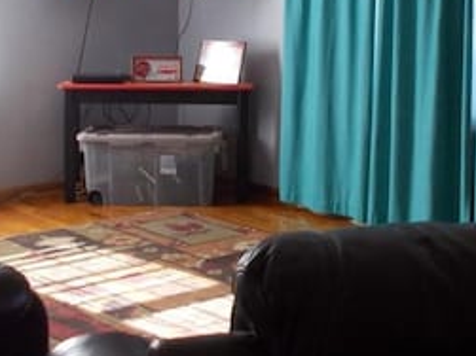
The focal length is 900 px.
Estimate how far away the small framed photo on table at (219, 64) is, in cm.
577.3
